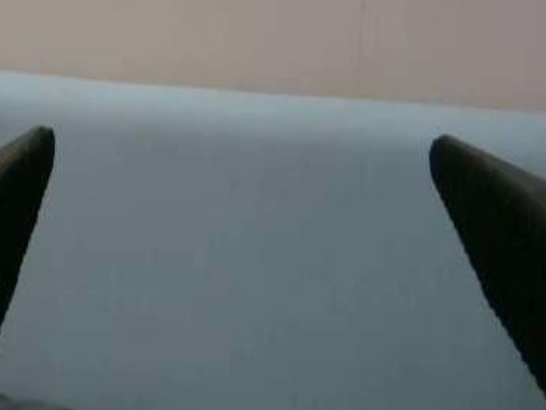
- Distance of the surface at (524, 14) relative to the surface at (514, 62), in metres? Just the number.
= 0.06
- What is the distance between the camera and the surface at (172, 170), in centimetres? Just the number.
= 66
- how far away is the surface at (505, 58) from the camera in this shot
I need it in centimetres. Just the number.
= 79
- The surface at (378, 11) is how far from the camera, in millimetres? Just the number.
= 765
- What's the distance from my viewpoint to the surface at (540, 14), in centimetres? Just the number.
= 77
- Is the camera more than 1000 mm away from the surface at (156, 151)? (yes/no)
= no
